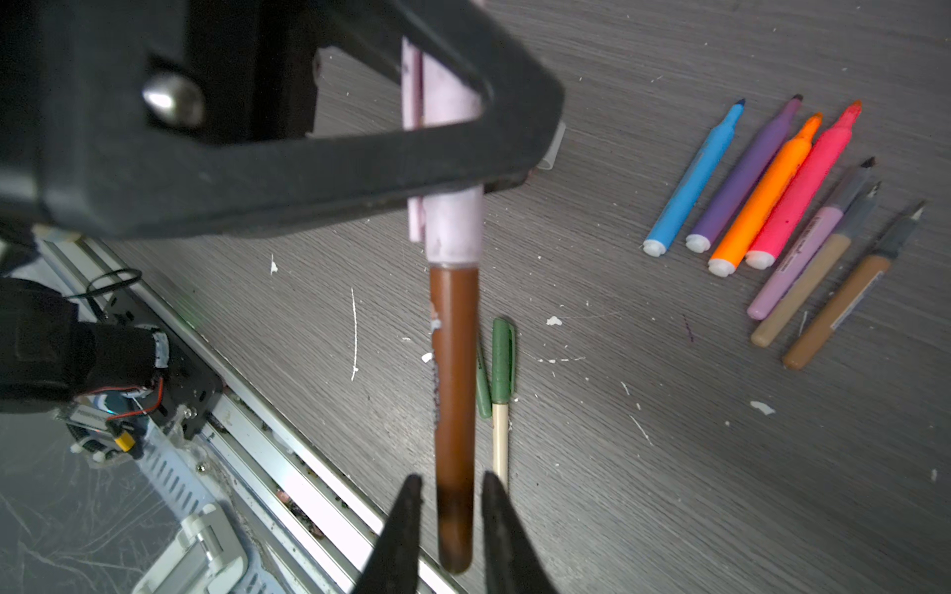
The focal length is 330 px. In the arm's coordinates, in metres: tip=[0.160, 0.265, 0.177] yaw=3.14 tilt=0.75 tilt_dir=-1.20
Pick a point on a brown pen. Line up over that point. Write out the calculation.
Brown pen: at (456, 385)
Going straight down, the gripper lands at: (451, 489)
Gap right in the picture: about 0.009 m
Gap up in the picture: about 0.027 m
Picture right, in the arm's axes = (cos(yaw), sin(yaw)) = (cos(3.14), sin(3.14)) = (-1.000, 0.002)
Picture up, in the arm's axes = (-sin(yaw), cos(yaw)) = (-0.002, -1.000)
Move = gap right * picture right + gap up * picture up = 0.009 * (-1.000, 0.002) + 0.027 * (-0.002, -1.000) = (-0.009, -0.027) m
New position = tip + move = (0.160, 0.265) + (-0.009, -0.027) = (0.151, 0.238) m
Distance to move = sqrt((-0.009)^2 + (-0.027)^2) = 0.028 m
Lined up before moving (within 0.02 m)? 0.028 >= 0.02, so no
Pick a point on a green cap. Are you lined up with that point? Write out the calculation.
Green cap: at (503, 360)
Going straight down, the gripper lands at: (451, 489)
Gap right in the picture: about -0.012 m (measured in the arm's xy plane; from this camera angle, the point appears right of the landing spot)
Gap up in the picture: about 0.041 m
Picture right, in the arm's axes = (cos(yaw), sin(yaw)) = (cos(3.14), sin(3.14)) = (-1.000, 0.002)
Picture up, in the arm's axes = (-sin(yaw), cos(yaw)) = (-0.002, -1.000)
Move = gap right * picture right + gap up * picture up = -0.012 * (-1.000, 0.002) + 0.041 * (-0.002, -1.000) = (0.012, -0.041) m
New position = tip + move = (0.160, 0.265) + (0.012, -0.041) = (0.172, 0.224) m
Distance to move = sqrt(0.012^2 + (-0.041)^2) = 0.043 m
Lined up (within 0.02 m)? 0.043 >= 0.02, so no
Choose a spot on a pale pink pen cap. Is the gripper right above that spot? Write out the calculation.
Pale pink pen cap: at (452, 226)
Going straight down, the gripper lands at: (451, 489)
Gap right in the picture: about 0.012 m
Gap up in the picture: about 0.057 m
Picture right, in the arm's axes = (cos(yaw), sin(yaw)) = (cos(3.14), sin(3.14)) = (-1.000, 0.002)
Picture up, in the arm's axes = (-sin(yaw), cos(yaw)) = (-0.002, -1.000)
Move = gap right * picture right + gap up * picture up = 0.012 * (-1.000, 0.002) + 0.057 * (-0.002, -1.000) = (-0.012, -0.057) m
New position = tip + move = (0.160, 0.265) + (-0.012, -0.057) = (0.148, 0.208) m
Distance to move = sqrt((-0.012)^2 + (-0.057)^2) = 0.058 m
Lined up (within 0.02 m)? 0.058 >= 0.02, so no
